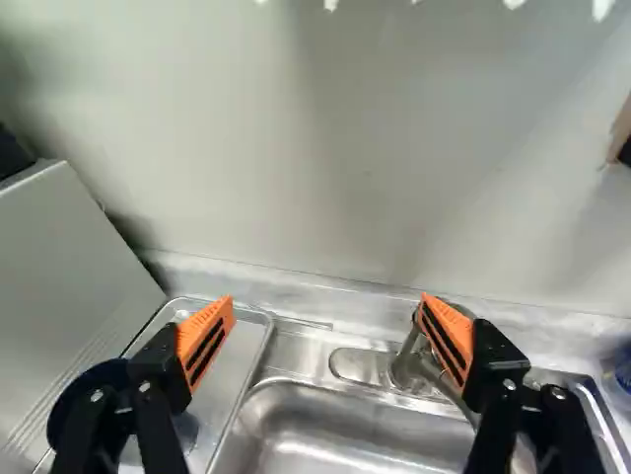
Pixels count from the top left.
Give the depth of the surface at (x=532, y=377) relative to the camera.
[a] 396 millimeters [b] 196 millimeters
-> [a] 396 millimeters
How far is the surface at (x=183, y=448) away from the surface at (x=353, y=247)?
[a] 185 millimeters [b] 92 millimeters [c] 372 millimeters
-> [c] 372 millimeters
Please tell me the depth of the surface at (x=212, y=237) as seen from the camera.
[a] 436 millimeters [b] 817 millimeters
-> [a] 436 millimeters
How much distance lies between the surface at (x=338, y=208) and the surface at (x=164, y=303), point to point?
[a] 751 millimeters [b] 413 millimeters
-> [b] 413 millimeters
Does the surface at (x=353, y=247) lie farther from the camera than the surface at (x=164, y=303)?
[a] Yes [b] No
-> [b] No
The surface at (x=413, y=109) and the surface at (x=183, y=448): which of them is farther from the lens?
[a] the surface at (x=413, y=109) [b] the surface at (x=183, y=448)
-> [b] the surface at (x=183, y=448)
